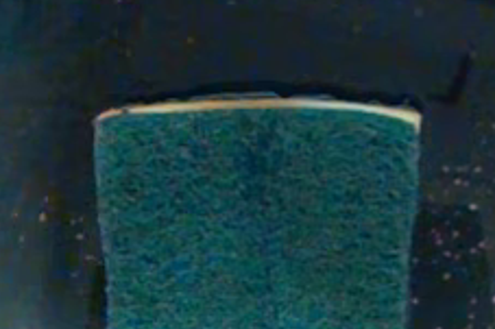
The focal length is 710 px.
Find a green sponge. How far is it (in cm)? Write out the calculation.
Location: (256, 186)
Endpoints: (109, 304), (405, 302)
Apparent span = √((405 - 109)² + (304 - 302)²) = 296 px
True span ≈ 4.9 cm
Distance = focal length × true span / apparent span = 710 × 4.9 / 296 = 11.8 cm
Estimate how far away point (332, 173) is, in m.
0.117
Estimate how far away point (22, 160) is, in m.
0.141
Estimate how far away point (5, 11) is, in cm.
14.1
